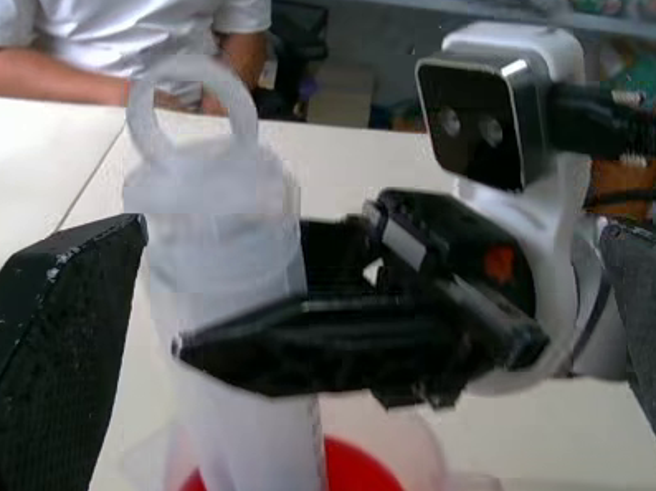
Question: Give me the range from the camera to point x=518, y=347. (Unit: mm) No need to be exact.
Answer: 159

Question: How far is it from point x=351, y=392 over to point x=285, y=219 (mm)? No need to be exact.
Answer: 48

Question: Estimate the extra distance from the camera to point x=220, y=42 compared with point x=251, y=230. (Unit: mm) No need to be exact.
Answer: 923

